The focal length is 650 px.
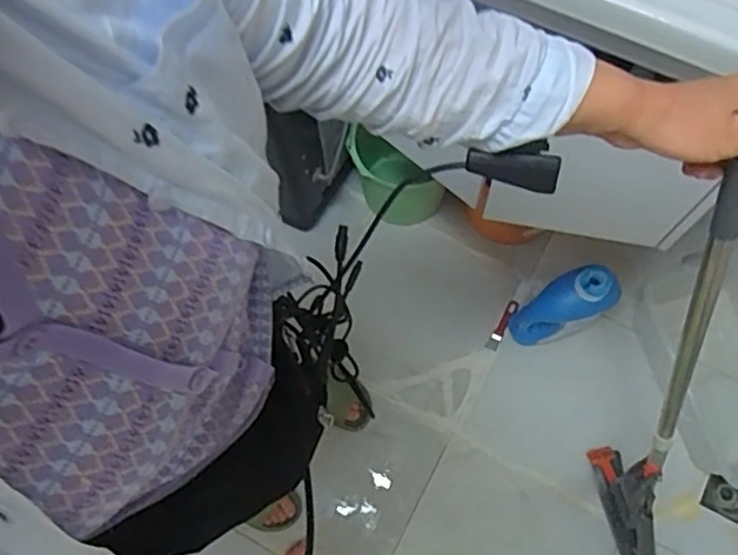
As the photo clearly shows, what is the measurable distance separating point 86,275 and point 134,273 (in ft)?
0.079

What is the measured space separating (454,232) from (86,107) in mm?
1399

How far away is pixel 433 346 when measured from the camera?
5.013 feet

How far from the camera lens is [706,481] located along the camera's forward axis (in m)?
1.390

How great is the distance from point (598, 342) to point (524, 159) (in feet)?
3.753

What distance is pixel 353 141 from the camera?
1.435 m

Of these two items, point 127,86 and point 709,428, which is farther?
point 709,428

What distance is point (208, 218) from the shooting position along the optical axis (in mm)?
324

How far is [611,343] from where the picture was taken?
1520 mm

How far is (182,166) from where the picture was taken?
297 mm

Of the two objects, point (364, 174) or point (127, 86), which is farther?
point (364, 174)

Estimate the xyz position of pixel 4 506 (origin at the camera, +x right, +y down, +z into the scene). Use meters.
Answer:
(-0.153, 0.096, 0.273)

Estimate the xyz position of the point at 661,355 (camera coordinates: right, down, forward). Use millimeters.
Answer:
(660, 177, 1468)

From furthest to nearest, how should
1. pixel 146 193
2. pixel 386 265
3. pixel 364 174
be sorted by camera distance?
pixel 386 265 → pixel 364 174 → pixel 146 193

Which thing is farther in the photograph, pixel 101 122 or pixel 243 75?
pixel 243 75

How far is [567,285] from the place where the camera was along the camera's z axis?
1.302 m

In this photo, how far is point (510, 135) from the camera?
45.4 cm

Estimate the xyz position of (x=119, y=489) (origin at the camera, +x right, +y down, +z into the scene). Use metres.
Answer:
(-0.124, 0.105, 0.322)

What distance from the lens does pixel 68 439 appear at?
0.963 feet

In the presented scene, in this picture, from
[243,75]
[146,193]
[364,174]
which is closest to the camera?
[146,193]

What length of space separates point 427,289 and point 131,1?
1.348m

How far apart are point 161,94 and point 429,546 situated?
1.316 m
